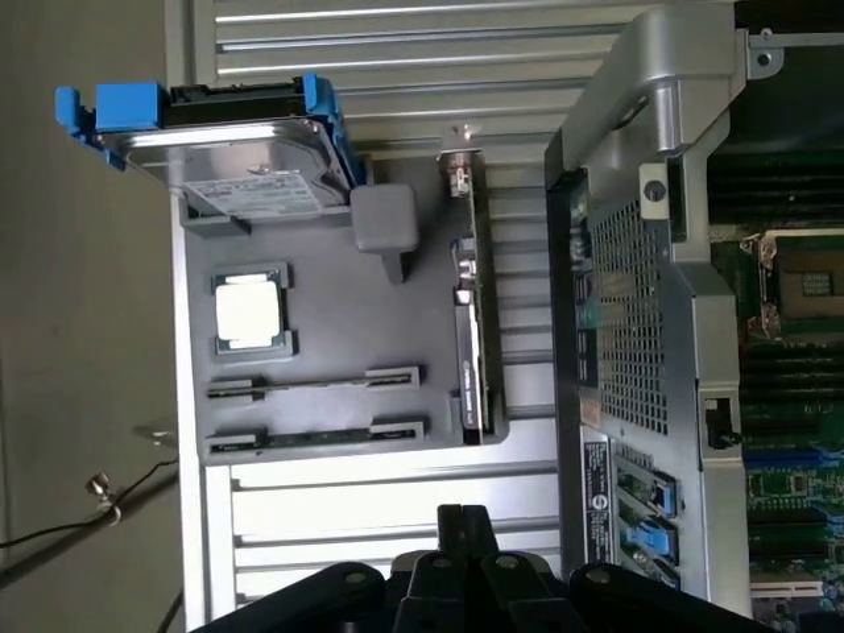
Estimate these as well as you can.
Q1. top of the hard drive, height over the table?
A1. Its top is 0.165 m up.

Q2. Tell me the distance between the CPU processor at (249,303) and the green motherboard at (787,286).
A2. I'd say 0.368 m.

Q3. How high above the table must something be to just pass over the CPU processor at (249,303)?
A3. Its top is 0.022 m up.

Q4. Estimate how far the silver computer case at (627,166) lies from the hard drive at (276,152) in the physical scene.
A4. Somewhere around 0.174 m.

